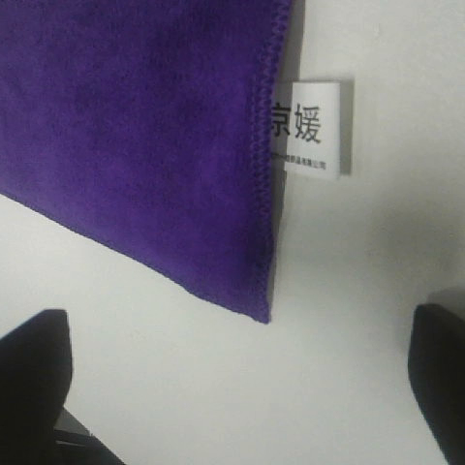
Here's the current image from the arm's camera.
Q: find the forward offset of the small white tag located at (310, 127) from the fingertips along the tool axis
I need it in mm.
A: Roughly 20 mm.
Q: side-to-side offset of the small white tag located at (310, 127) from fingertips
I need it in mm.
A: That's 18 mm right.
